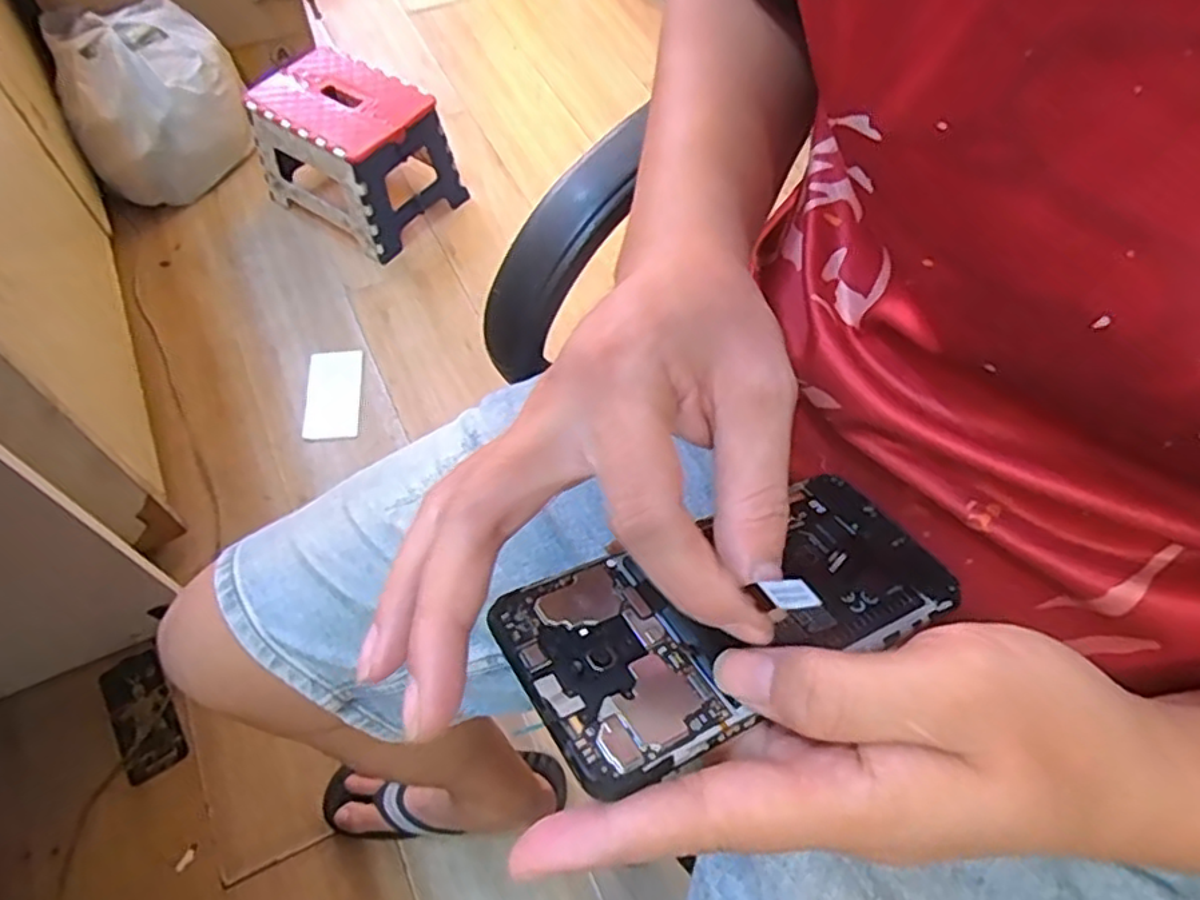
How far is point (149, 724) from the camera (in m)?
0.941
